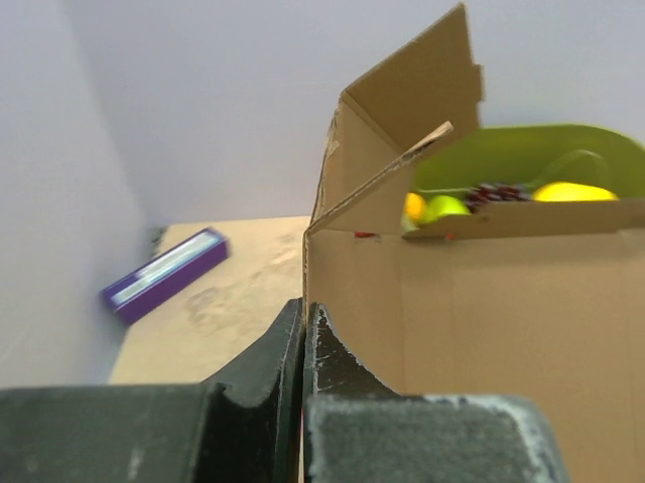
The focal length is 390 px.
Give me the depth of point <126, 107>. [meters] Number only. 0.572
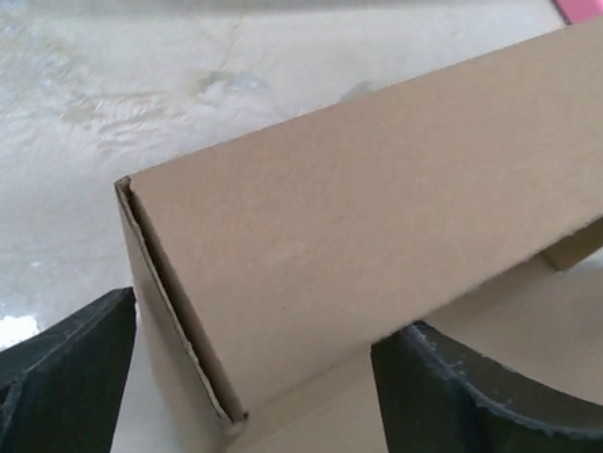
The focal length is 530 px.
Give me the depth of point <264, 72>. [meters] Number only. 0.342
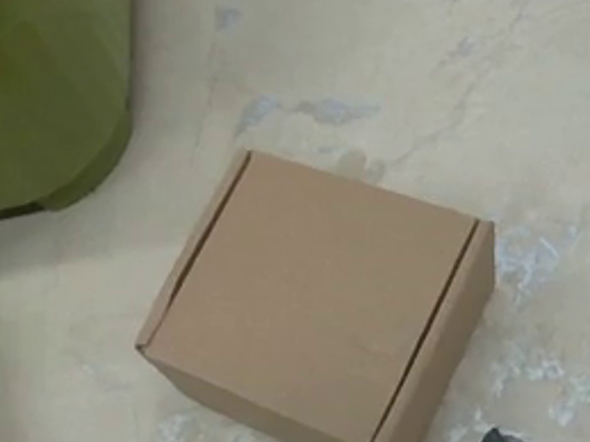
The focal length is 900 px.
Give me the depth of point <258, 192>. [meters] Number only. 0.383
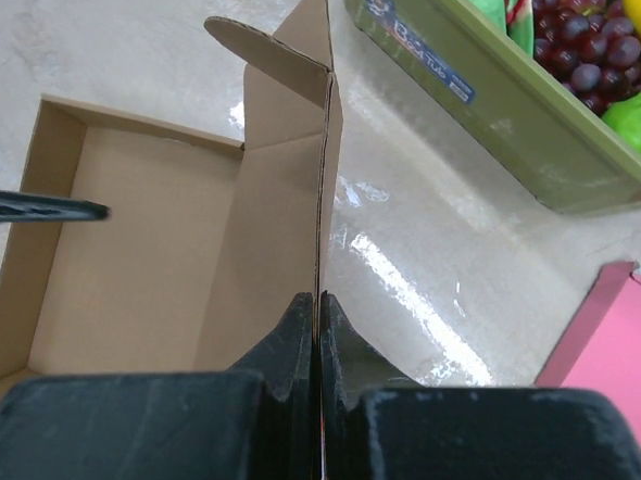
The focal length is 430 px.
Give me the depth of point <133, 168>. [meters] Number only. 0.405
